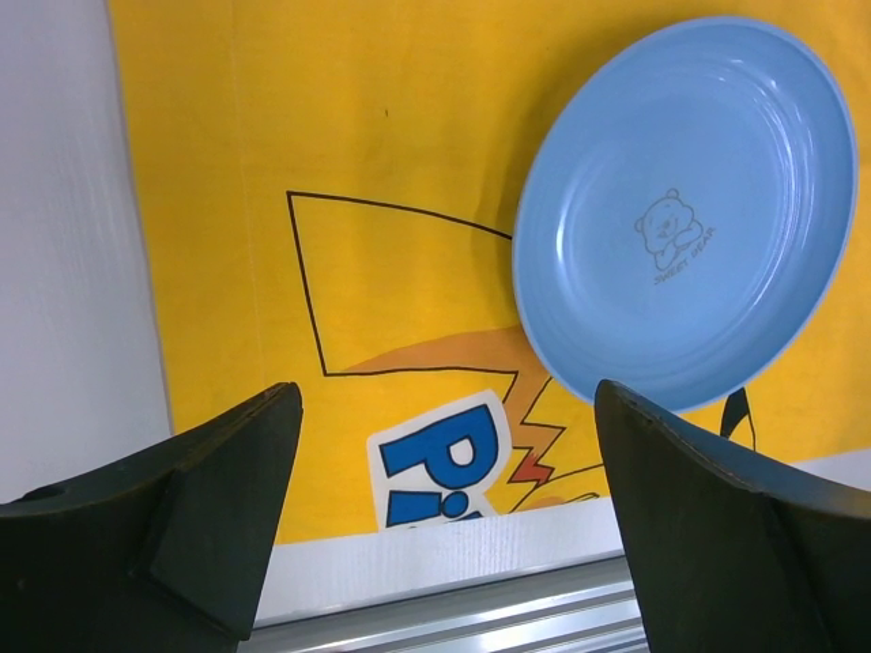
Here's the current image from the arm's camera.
sideways offset of the blue plate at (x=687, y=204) from fingertips (cm; positive means right) = +13.0
